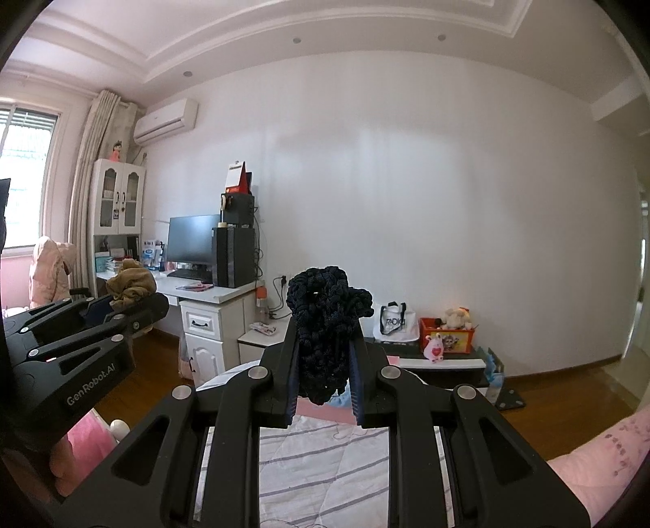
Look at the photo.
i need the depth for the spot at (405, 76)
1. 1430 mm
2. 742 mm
1
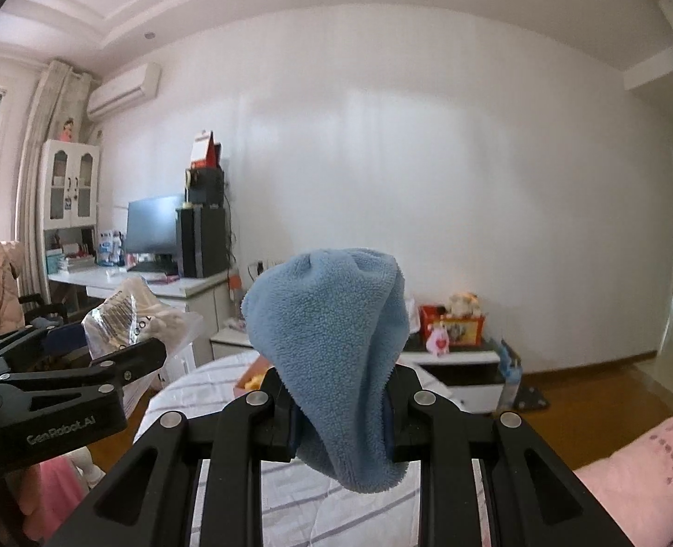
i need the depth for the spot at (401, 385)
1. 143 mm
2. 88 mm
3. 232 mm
2
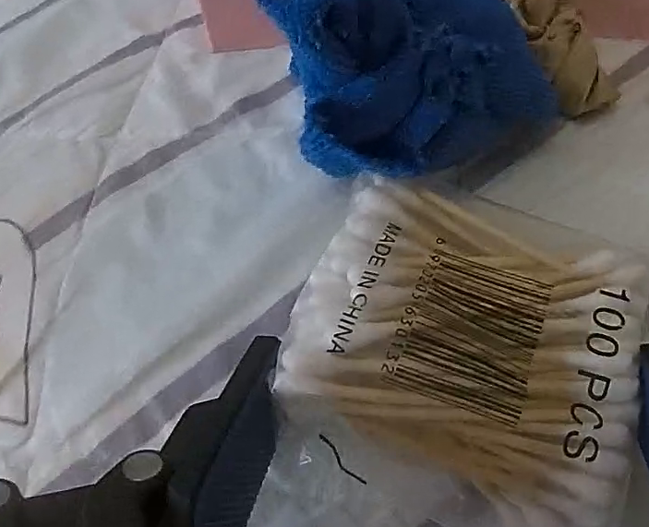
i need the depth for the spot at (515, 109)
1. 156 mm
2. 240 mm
1
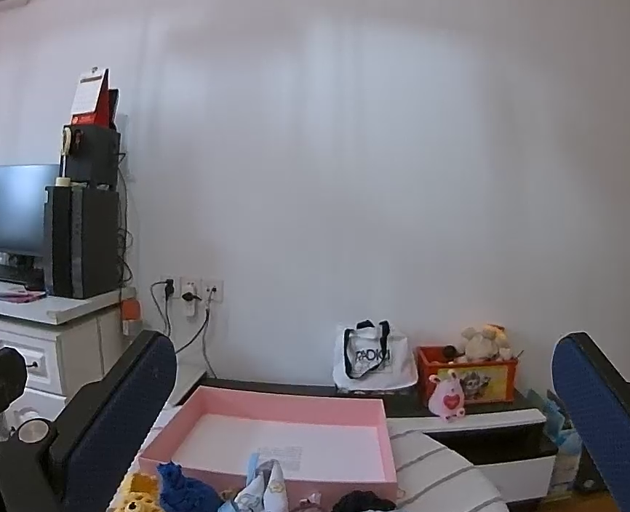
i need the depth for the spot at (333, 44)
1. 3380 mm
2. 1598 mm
2
